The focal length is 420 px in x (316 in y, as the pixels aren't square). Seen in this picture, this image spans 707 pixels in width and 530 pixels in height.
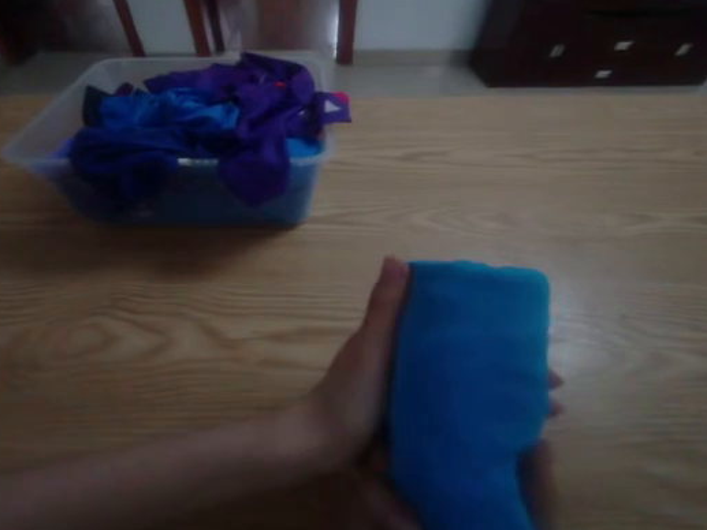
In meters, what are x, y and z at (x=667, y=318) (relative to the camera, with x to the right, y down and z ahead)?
(0.275, 0.056, 0.434)

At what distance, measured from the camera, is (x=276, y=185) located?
13.44 inches

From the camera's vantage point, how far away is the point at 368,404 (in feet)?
0.718

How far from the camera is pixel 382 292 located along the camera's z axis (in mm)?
225

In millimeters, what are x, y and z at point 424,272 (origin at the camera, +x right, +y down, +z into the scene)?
(33, 2, 217)

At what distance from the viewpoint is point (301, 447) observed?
0.222 metres

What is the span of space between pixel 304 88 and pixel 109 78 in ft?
0.852

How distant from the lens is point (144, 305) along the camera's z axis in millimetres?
391

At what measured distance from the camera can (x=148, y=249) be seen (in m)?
0.432

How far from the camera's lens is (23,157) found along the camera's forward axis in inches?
12.94

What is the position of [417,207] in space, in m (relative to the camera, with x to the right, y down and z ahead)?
(0.075, -0.095, 0.510)

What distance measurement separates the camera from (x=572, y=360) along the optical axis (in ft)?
1.298

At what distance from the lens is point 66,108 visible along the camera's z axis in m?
0.392
